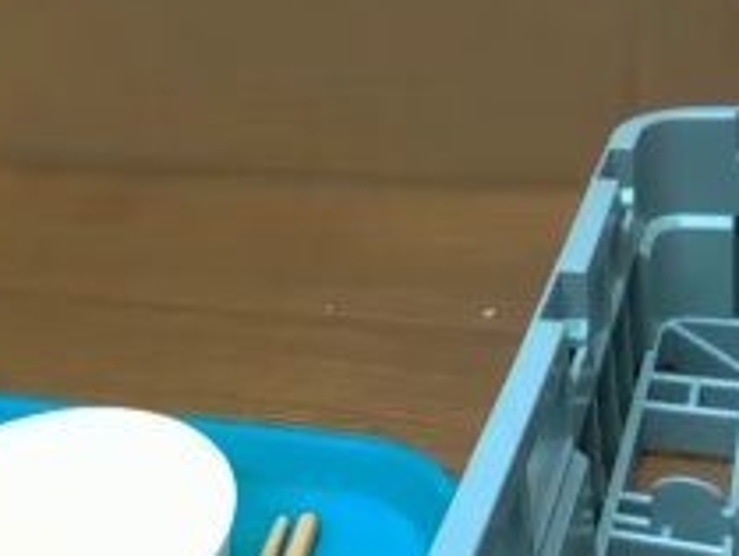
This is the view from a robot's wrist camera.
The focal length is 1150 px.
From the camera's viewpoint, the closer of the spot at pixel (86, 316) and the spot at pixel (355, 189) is the spot at pixel (86, 316).
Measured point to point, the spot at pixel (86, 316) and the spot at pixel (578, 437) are 0.312 m apart.
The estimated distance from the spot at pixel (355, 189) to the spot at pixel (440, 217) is 0.069 m.
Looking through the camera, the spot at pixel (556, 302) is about 0.330 m away.
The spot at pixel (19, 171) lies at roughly 0.777 m from the camera.
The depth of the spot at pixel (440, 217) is 0.631 m.
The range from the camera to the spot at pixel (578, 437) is 0.333 m.
